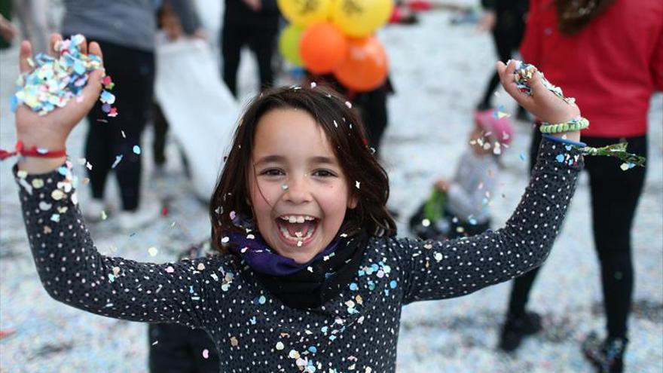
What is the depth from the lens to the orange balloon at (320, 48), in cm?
310.9
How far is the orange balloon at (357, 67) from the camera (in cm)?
316.6
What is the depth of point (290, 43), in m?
3.371
